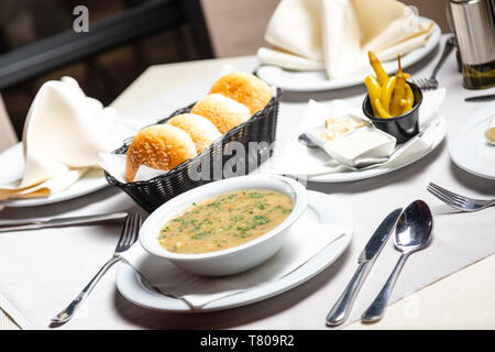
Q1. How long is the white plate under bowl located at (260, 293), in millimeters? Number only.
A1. 234

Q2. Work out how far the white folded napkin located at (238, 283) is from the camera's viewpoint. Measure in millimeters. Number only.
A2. 933

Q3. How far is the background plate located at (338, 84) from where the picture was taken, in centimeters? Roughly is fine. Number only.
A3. 139

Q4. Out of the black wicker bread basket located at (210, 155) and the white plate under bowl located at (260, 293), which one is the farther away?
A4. black wicker bread basket

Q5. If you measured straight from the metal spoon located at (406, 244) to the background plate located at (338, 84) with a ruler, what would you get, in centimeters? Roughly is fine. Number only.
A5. 50

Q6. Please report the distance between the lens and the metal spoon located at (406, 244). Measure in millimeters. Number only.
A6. 941

